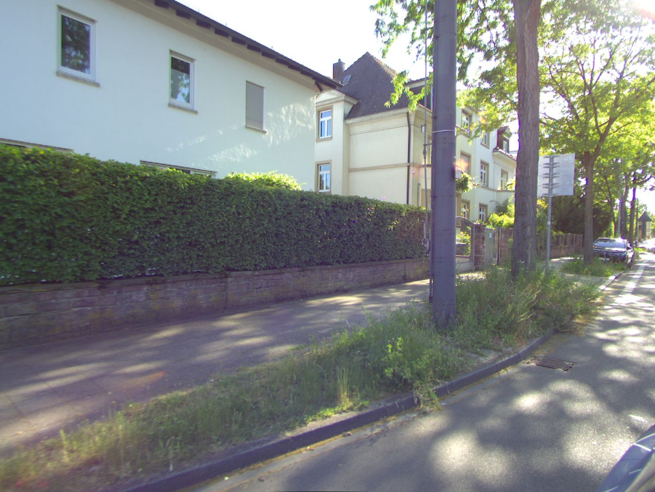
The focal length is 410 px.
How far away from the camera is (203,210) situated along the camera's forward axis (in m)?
6.22

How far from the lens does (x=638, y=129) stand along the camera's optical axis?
21159 millimetres

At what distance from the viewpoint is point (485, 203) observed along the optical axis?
105 feet

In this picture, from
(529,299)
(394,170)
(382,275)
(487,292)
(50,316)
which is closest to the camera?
(50,316)

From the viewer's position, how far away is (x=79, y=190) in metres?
4.86

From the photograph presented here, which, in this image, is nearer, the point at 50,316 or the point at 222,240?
the point at 50,316

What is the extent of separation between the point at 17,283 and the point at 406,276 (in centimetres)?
903

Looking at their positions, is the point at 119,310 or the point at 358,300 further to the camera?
the point at 358,300

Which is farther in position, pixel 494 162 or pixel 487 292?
pixel 494 162

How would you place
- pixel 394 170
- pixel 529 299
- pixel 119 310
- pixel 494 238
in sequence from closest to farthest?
1. pixel 119 310
2. pixel 529 299
3. pixel 494 238
4. pixel 394 170

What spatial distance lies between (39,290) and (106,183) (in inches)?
57.1

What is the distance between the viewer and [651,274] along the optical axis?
58.6ft

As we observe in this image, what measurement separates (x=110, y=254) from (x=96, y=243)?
0.26 m

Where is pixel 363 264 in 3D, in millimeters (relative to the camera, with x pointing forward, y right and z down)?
(9846, 871, 430)

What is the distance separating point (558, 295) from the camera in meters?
7.66

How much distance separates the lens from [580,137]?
680 inches

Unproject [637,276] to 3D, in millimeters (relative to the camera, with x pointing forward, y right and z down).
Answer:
(16827, 12631, 1190)

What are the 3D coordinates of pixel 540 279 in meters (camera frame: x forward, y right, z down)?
(8.30, 4.30, 0.65)

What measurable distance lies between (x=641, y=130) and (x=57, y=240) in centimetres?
2647

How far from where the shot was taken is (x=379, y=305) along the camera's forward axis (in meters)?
7.64

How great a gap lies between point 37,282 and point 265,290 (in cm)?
355

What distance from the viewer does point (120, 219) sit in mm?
5357

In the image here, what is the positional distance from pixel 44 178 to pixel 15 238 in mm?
726
